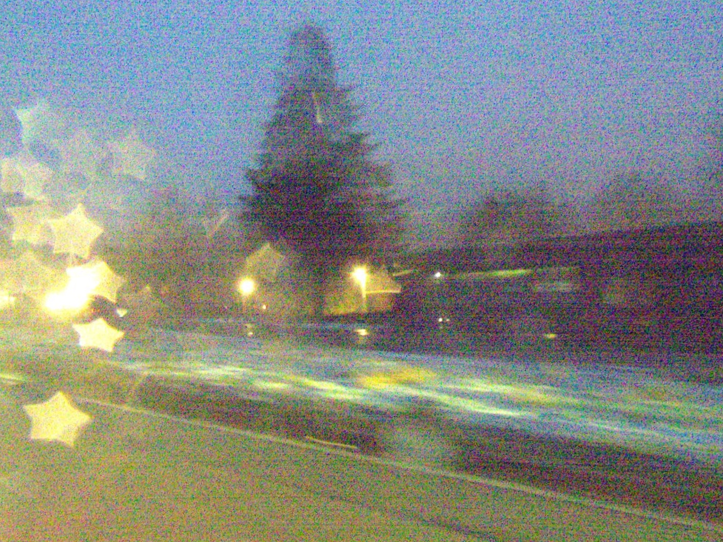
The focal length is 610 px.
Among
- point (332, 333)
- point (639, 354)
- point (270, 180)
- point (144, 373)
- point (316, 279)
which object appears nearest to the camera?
point (144, 373)

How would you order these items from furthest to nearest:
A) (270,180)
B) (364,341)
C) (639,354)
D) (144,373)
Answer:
(270,180) → (364,341) → (639,354) → (144,373)

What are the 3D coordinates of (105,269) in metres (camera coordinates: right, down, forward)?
(-27.90, -0.19, 64.15)

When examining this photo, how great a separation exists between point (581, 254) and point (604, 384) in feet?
57.2

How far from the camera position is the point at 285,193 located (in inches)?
1668

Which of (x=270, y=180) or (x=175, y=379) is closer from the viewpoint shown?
(x=175, y=379)

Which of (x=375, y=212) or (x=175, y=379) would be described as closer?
(x=175, y=379)

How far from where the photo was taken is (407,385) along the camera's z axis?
10800mm

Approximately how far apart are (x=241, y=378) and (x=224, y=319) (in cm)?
4004

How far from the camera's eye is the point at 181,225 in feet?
178

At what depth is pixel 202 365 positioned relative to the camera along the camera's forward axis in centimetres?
1242

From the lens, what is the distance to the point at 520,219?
2962 inches

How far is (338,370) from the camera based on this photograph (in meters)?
12.8

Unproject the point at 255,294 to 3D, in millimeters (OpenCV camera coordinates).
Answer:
(-9424, 2078, 52856)

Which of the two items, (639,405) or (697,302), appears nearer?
(639,405)

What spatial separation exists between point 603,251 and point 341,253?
20857 mm

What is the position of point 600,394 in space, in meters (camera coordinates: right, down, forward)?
(3.92, 1.99, 10.25)

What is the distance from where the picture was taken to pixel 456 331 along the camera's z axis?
97.9 feet

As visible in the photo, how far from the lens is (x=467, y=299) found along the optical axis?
41696 millimetres

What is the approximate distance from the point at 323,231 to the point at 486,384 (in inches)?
1127

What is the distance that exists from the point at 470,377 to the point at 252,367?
4725 mm

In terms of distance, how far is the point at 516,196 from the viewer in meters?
73.0

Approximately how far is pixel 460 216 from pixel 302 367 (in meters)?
63.5
